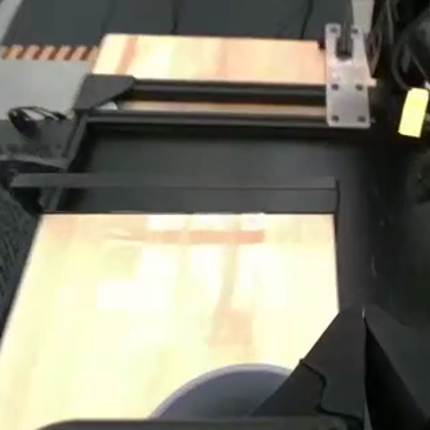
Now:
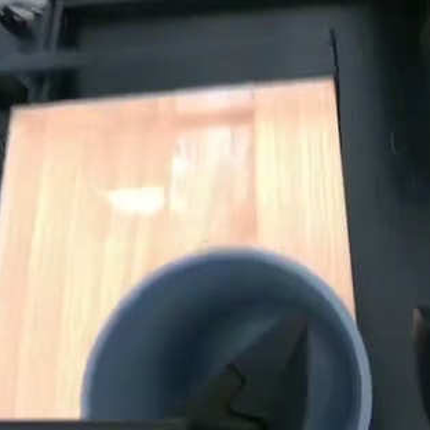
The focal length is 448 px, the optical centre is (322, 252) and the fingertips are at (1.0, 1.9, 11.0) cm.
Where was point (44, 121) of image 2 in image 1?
[73, 228]
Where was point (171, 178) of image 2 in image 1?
[182, 290]
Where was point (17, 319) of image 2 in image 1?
[12, 415]
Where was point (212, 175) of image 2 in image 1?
[219, 291]
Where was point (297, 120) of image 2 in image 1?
[299, 248]
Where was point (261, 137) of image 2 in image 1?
[266, 260]
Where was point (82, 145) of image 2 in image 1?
[104, 252]
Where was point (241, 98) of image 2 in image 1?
[253, 223]
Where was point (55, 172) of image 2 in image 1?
[76, 274]
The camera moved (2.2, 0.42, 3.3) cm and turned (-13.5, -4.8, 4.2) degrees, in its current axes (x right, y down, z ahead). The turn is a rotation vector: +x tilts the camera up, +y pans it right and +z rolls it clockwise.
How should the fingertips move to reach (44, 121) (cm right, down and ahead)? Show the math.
Same point in image 1: (73, 228)
Lens distortion: small
With the camera's turn undone = (73, 228) rotated by (13.5, 4.8, -4.2) degrees = (107, 139)
Disparity in x = 107 − 44 = 63 px
Pixels from centre = 107 − 322 = -215 px
Depth = (focal length × move right − pixels from centre × move ahead) / disparity = (448 × 2.2 − (-215) × 3.3) / 63 = (985.6 − (-709.5)) / 63 = 1695.1 / 63 = 26.9 cm
Right of the camera ≈ -16.8 cm
Down from the camera ≈ -8.0 cm
Offset = (right, down, depth) − fingertips = (-16.8, -8.0, 26.9) − (1.0, 1.9, 11.0) = (-17.8, -9.9, 15.9) cm
Between the fingers? no
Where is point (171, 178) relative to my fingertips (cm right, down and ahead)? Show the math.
Same point in image 1: (182, 290)
Lens distortion: small
With the camera's turn undone = (182, 290) rotated by (13.5, 4.8, -4.2) degrees = (221, 193)
Disparity in x = 221 − 171 = 50 px
Pixels from centre = 221 − 322 = -101 px
Depth = (focal length × move right − pixels from centre × move ahead) / disparity = (448 × 2.2 − (-101) × 3.3) / 50 = (985.6 − (-333.3)) / 50 = 1318.9 / 50 = 26.4 cm
Right of the camera = (x − centre x) × depth / focal length = (171 − 322) × 26.4 / 448 = -8.9 cm
Down from the camera = (y − centre y) × depth / focal length = (178 − 252) × 26.4 / 448 = -4.4 cm
Offset = (right, down, depth) − fingertips = (-8.9, -4.4, 26.4) − (1.0, 1.9, 11.0) = (-9.9, -6.3, 15.4) cm
Between the fingers? no
